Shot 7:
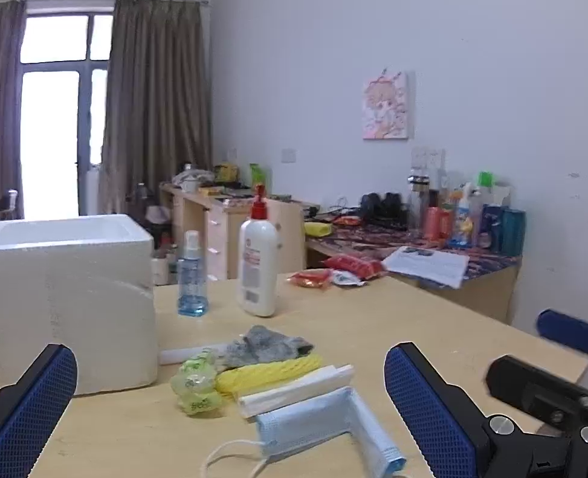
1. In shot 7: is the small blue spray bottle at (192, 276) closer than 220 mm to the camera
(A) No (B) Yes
A
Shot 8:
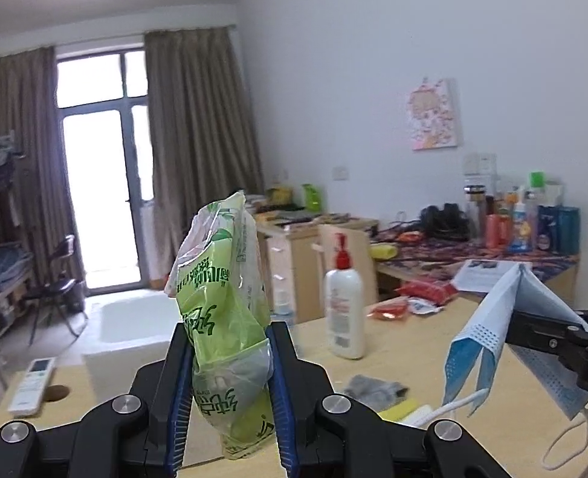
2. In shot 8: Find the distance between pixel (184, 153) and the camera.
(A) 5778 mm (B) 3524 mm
B
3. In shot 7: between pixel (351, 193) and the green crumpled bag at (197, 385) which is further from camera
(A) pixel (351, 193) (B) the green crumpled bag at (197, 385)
A
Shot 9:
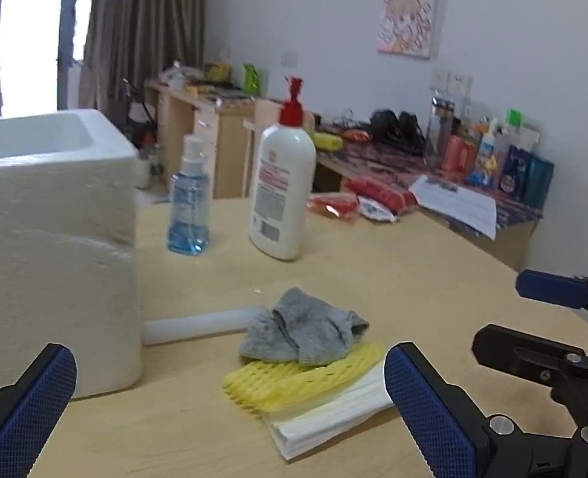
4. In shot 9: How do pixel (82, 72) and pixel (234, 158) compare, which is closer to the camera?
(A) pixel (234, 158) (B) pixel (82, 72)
A
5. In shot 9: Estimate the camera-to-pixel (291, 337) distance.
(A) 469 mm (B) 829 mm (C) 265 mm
C
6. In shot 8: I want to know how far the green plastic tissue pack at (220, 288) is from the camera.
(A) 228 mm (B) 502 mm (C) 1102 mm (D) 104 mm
D
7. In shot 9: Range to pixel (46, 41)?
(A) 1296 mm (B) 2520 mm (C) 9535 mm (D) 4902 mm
B
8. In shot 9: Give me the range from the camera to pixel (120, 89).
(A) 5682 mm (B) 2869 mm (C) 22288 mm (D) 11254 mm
B
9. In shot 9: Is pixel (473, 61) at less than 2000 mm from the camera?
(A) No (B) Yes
B
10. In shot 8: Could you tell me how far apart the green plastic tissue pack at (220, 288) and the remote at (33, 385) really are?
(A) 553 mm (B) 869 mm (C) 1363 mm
A
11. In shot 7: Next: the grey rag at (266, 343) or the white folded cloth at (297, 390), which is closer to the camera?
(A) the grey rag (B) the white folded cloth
B
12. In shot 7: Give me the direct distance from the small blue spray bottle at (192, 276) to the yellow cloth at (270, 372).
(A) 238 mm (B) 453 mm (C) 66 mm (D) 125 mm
A
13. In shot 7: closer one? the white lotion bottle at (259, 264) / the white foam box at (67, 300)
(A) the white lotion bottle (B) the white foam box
B
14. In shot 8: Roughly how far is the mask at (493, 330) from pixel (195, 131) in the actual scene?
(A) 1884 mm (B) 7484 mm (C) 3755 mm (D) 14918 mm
C
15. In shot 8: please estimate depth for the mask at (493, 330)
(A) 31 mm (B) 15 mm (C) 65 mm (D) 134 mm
D
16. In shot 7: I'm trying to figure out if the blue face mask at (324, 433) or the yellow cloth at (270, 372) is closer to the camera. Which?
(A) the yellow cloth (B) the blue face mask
B
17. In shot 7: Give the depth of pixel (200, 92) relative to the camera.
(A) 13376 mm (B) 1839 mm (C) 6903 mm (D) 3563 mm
D
